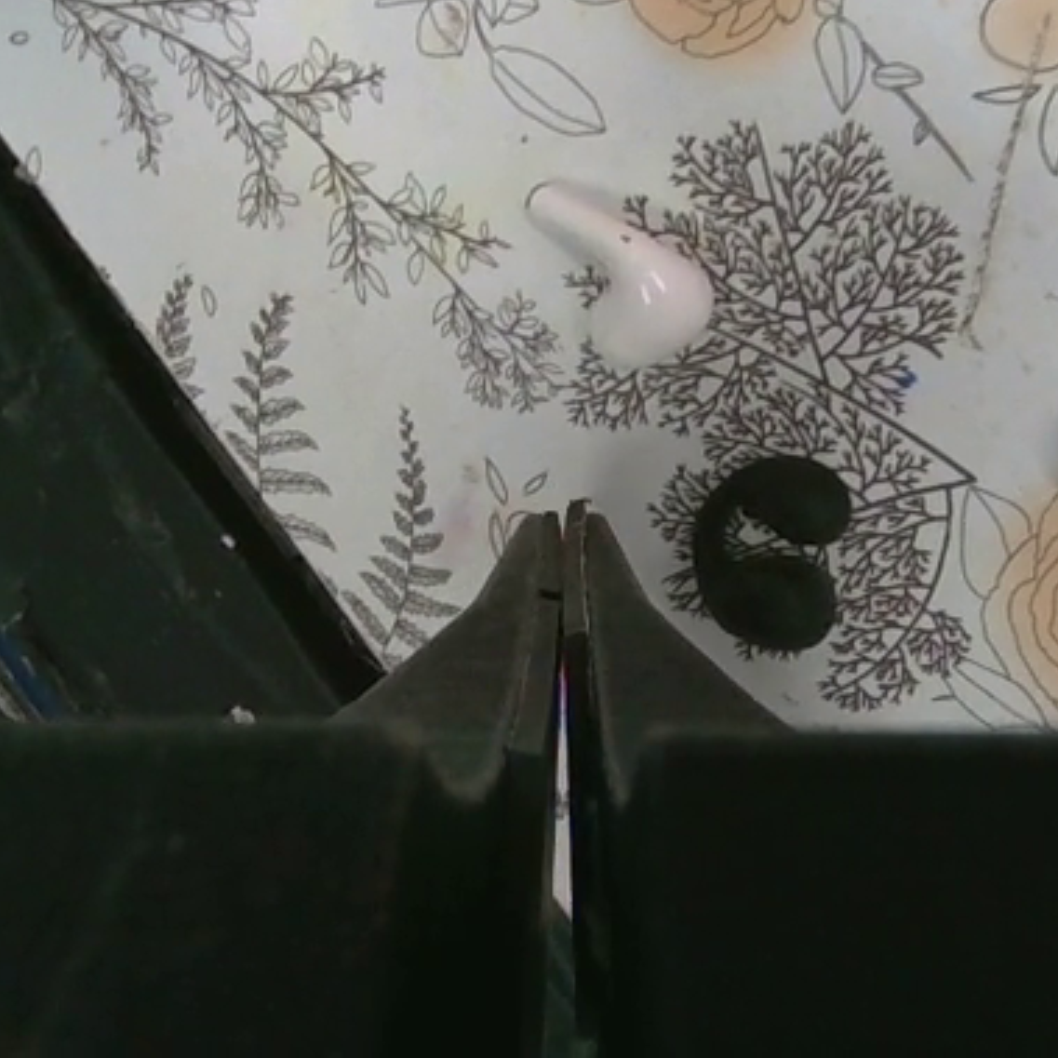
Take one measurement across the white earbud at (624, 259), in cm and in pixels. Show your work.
True size ≈ 2.4 cm
Endpoints: (594, 200), (673, 354)
Apparent size = √((673 - 594)² + (354 - 200)²) = 173 px
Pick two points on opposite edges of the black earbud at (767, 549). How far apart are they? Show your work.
True size ≈ 2.6 cm
Endpoints: (752, 644), (782, 456)
Apparent size = √((782 - 752)² + (644 - 456)²) = 190 px
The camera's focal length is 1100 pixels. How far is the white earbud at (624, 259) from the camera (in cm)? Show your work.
Depth = focal length × true size / apparent size = 1100 × 2.4 / 173 = 15.3 cm
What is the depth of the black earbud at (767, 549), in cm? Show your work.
Depth = focal length × true size / apparent size = 1100 × 2.6 / 190 = 15.1 cm
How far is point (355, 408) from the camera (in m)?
0.18
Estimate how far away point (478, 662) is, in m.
0.09
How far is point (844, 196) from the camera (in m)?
0.15
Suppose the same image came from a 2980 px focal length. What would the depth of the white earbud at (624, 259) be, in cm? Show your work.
Depth = focal length × true size / apparent size = 2980 × 2.4 / 173 = 41.3 cm
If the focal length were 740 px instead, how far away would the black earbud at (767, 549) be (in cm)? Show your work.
Depth = focal length × true size / apparent size = 740 × 2.6 / 190 = 10.1 cm
